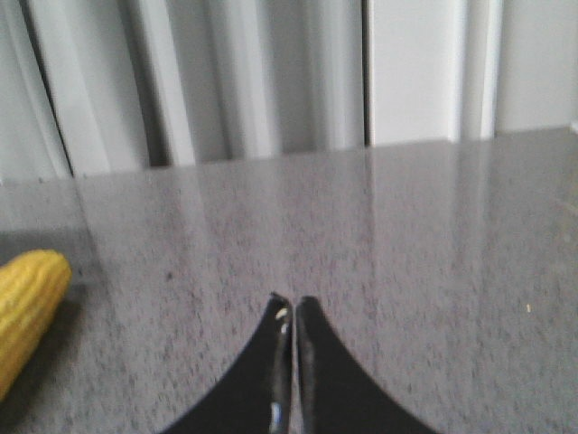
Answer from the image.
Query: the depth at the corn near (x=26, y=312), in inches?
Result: 10.2 inches
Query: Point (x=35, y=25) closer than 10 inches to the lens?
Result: no
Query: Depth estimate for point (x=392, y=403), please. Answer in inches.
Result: 2.7 inches
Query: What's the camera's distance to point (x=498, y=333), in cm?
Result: 25.4 centimetres
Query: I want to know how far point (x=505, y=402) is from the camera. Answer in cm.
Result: 20.8 centimetres
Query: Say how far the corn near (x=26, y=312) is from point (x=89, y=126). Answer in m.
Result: 0.418 metres
